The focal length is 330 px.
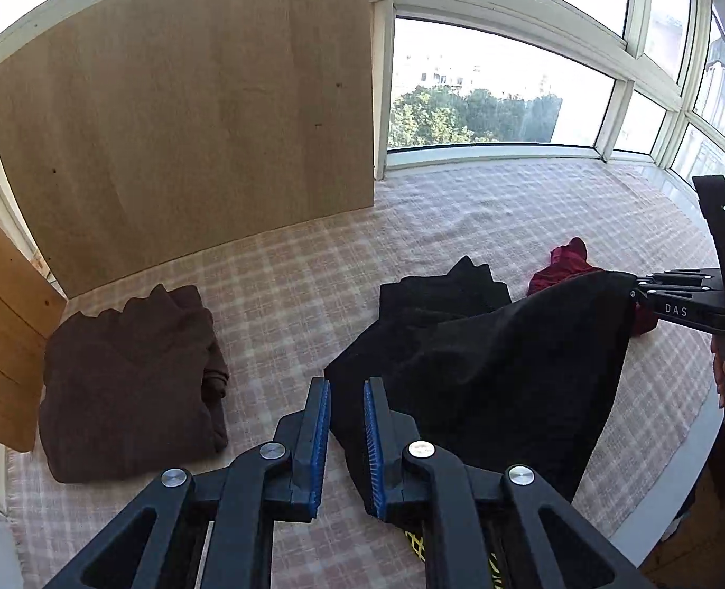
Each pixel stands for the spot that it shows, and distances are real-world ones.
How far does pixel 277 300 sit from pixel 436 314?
192 mm

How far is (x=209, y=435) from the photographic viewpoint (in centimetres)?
25.6

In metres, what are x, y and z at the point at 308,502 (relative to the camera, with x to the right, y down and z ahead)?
(-0.012, 0.048, 0.063)

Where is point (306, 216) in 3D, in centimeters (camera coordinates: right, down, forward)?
(-8.5, -12.1, 49.1)

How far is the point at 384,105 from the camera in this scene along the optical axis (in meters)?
0.49

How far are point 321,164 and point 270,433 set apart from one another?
360 millimetres

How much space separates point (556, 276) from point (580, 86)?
669 millimetres

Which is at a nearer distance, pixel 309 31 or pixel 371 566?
pixel 371 566

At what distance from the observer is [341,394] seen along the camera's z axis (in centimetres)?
29.8

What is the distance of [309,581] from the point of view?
20.1cm

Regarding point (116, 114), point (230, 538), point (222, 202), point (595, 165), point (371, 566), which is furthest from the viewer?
point (595, 165)

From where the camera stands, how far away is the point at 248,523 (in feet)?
0.17

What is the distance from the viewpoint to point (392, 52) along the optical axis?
0.41m

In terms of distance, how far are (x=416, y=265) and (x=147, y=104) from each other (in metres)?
0.42

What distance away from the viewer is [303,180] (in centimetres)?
44.9

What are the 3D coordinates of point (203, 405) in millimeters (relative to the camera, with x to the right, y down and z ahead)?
(-144, 101, 260)

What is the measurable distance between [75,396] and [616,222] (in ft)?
3.31

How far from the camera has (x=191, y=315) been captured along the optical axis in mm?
323

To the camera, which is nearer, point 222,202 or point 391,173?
point 222,202

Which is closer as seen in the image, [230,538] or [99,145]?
[230,538]

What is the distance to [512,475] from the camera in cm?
6.5

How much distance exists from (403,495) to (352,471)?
0.758 feet

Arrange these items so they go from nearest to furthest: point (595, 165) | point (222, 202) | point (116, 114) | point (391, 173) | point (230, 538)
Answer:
point (230, 538), point (116, 114), point (222, 202), point (391, 173), point (595, 165)
